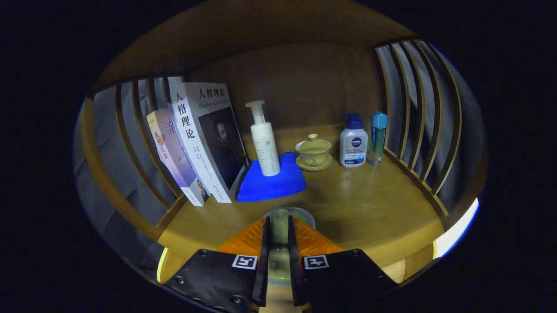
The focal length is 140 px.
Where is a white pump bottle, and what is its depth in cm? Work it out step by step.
Position in the image: (264, 141)
Opposite edges: (252, 141), (274, 135)
Size in the image = sqrt((274 - 252)^2 + (141 - 135)^2) = 23 px
Actual size ≈ 4.2 cm
Distance from the camera = focal length * actual size / size in the image = 140 * 4.2 / 23 = 25.6 cm
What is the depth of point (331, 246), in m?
0.074
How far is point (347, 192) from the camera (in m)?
0.236
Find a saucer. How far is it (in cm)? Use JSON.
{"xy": [314, 168], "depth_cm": 29.7}
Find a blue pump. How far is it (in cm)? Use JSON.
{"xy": [353, 141], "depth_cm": 26.1}
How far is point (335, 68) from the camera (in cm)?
24.9
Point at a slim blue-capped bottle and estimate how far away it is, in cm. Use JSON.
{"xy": [378, 139], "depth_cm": 25.0}
